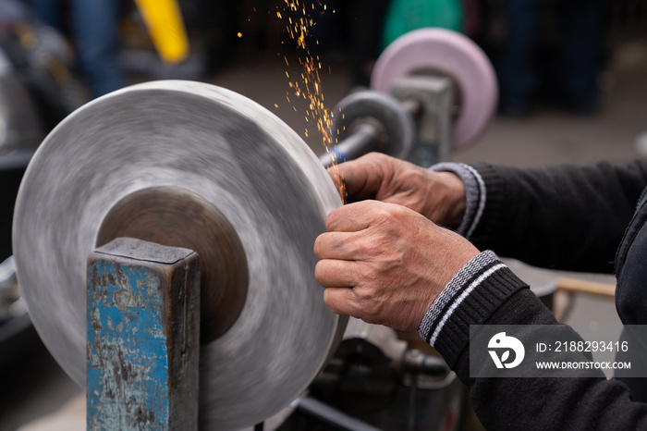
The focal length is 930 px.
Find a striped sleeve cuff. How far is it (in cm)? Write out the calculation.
Pixel: (468, 303)
Edges: (432, 345), (502, 263)
Span in pixels = √((502 − 432)² + (345 − 263)²) = 108 px
Physical span ≈ 9.6 cm
Distance = focal length × physical span ÷ span in pixels = 930 × 9.6 ÷ 108 = 82.7 cm
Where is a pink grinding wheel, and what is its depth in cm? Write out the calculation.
Pixel: (449, 64)
Edges: (395, 41), (494, 108)
Span in pixels = √((494 − 395)² + (108 − 41)²) = 120 px
Physical span ≈ 25.2 cm
Distance = focal length × physical span ÷ span in pixels = 930 × 25.2 ÷ 120 = 195.3 cm
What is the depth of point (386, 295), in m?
0.832
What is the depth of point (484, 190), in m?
1.135
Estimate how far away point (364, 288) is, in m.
0.828
